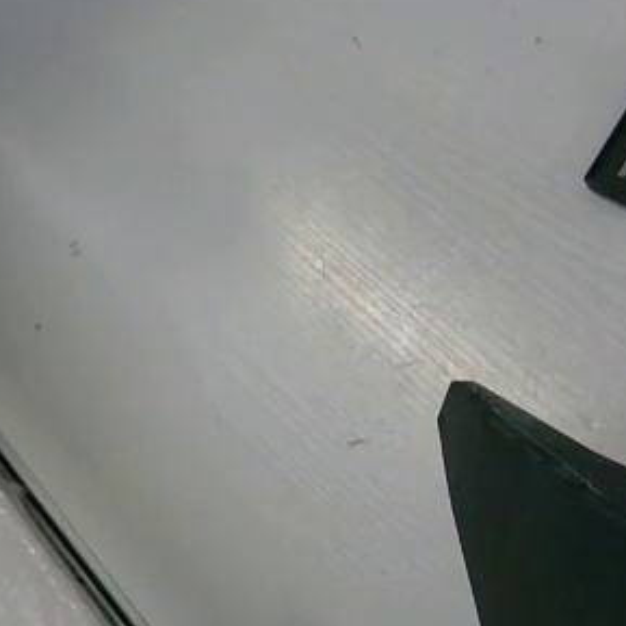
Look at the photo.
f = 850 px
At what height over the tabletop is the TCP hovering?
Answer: 0.183 m
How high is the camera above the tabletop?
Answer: 0.316 m
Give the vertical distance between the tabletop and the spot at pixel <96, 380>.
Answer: 0.000 m
